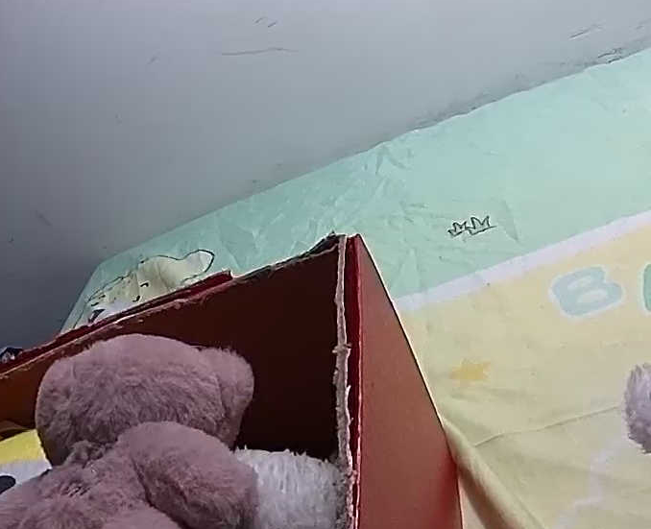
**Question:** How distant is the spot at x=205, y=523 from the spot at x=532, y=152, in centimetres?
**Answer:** 42.9

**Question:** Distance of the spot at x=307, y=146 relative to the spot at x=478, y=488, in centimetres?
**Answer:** 43.2

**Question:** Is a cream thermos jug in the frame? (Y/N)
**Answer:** N

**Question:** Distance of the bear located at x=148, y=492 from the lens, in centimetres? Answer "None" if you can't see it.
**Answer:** 17.9

